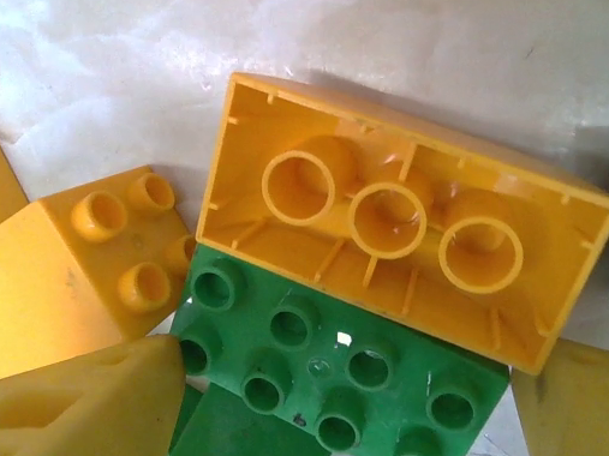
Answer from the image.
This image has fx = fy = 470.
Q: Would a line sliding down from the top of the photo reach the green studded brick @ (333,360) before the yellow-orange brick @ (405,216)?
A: No
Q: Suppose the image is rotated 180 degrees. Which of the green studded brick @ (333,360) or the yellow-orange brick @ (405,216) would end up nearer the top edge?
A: The green studded brick
